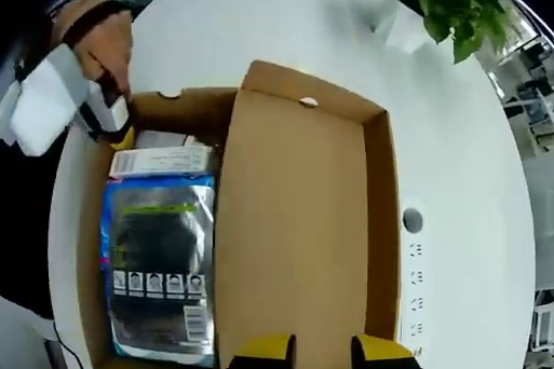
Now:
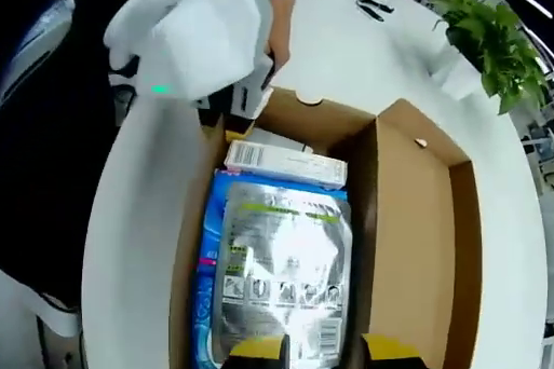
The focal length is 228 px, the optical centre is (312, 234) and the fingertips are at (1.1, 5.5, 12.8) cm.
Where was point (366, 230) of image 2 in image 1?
[217, 214]
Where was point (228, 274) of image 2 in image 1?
[114, 270]
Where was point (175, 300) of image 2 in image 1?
[83, 294]
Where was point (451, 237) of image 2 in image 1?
[364, 204]
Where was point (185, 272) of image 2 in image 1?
[90, 270]
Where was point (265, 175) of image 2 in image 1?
[140, 177]
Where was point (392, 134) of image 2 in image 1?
[263, 102]
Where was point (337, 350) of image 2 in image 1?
[208, 337]
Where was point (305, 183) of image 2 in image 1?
[173, 177]
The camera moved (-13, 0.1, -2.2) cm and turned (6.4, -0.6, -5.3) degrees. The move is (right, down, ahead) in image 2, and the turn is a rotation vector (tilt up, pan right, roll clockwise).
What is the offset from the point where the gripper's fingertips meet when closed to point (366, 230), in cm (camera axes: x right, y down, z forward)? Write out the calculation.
Same point in image 1: (217, 214)
Lens distortion: small
Without the rotation = (217, 214) rotated by (-6.4, 0.6, 5.3) degrees = (221, 231)
Shift in x = 221 - 366 = -145 px
Pixels from centre = 221 - 312 = -91 px
Depth = (focal length * move right - pixels from centre * move ahead) / shift = (228 * (-13) - (-91) * (-2.2)) / (-145) = (-2964 - 200.2) / (-145) = -3164.2 / (-145) = 21.8 cm
Right of the camera = (x - centre x) * depth / focal length = (366 - 312) * 21.8 / 228 = 5.2 cm
Down from the camera = (y - centre y) * depth / focal length = (230 - 234) * 21.8 / 228 = -0.4 cm
Offset = (right, down, depth) - fingertips = (5.2, -0.4, 21.8) - (1.1, 5.5, 12.8) = (4.1, -5.9, 9.0) cm
Between the fingers? no
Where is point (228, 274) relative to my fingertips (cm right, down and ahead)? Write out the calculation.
Same point in image 1: (114, 270)
Lens distortion: too large to triangulate
Depth by eye: about 18.4 cm
Right of the camera: about -7.2 cm
Down from the camera: about 3.4 cm
Offset = (right, down, depth) - fingertips = (-7.2, 3.4, 18.4) - (1.1, 5.5, 12.8) = (-8.3, -2.1, 5.6) cm
Between the fingers? no
